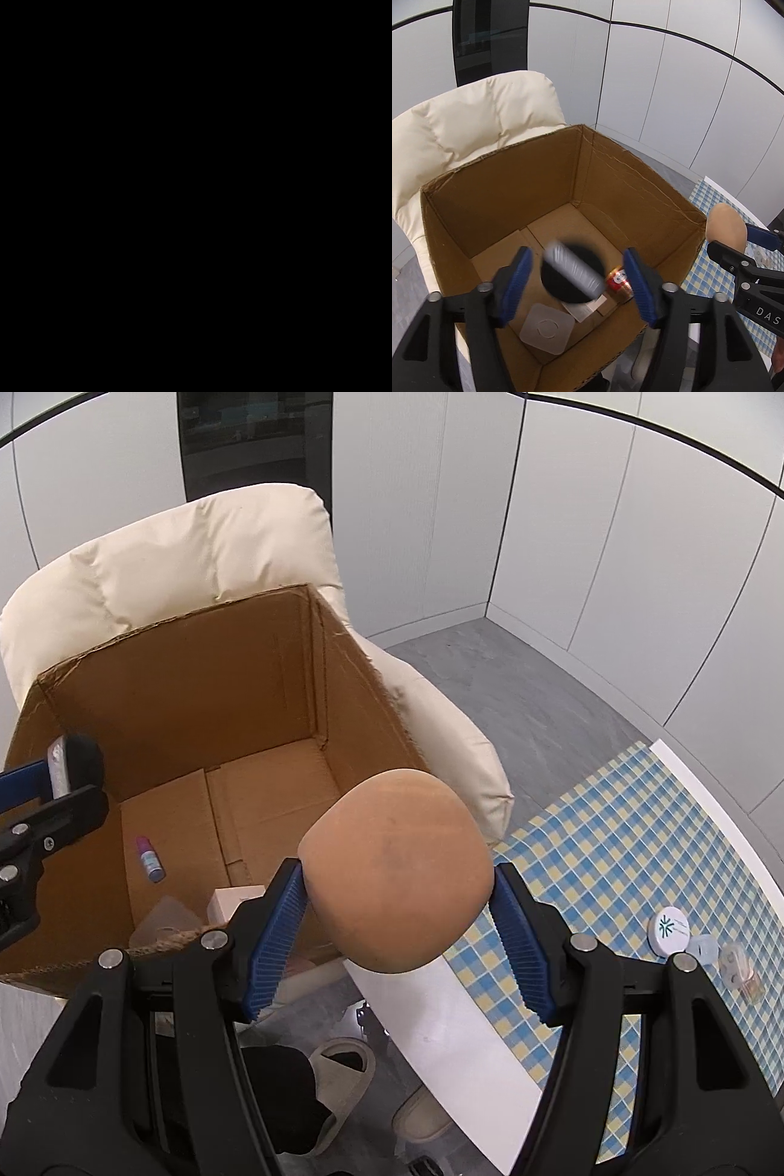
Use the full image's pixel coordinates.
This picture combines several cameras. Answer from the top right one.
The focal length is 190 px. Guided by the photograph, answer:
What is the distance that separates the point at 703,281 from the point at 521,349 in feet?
1.248

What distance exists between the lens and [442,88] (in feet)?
1.572

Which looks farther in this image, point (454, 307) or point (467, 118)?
point (467, 118)

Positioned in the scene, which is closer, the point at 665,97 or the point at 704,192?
the point at 704,192

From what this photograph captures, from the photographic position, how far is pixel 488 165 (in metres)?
0.240

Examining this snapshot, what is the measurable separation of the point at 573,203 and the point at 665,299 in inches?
16.02

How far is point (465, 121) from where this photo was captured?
0.317 m

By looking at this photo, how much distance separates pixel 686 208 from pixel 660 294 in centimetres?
19.8

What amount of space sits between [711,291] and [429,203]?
541 millimetres

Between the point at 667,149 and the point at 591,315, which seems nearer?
the point at 591,315

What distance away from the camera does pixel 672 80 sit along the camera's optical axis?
1.014m

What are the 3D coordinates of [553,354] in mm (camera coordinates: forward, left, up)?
(225, 52, -267)

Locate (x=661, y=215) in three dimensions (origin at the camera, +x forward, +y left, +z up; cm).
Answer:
(28.0, -11.6, -3.0)

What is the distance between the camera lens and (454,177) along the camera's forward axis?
0.206 metres

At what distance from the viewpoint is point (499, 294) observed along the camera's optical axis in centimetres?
6.6

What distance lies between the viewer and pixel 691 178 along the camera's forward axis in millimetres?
1419

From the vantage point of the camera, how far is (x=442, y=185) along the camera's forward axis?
19.8 cm
